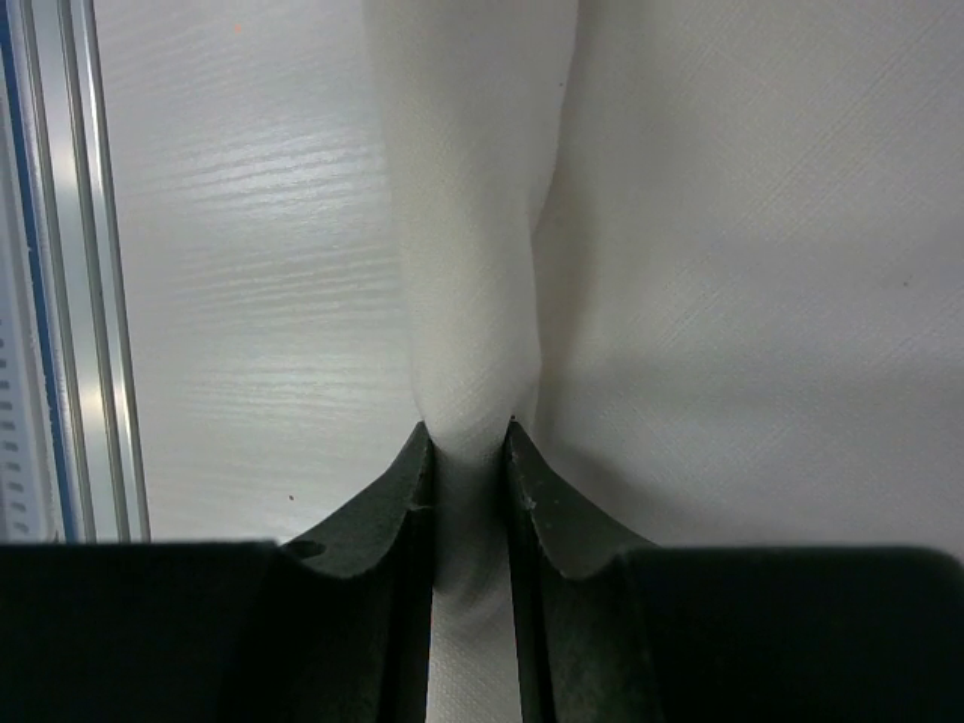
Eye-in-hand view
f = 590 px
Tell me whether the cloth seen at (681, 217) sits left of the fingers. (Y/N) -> N
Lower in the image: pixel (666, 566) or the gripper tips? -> pixel (666, 566)
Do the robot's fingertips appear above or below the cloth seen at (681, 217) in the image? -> below
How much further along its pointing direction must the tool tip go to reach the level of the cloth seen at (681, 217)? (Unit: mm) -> 25 mm
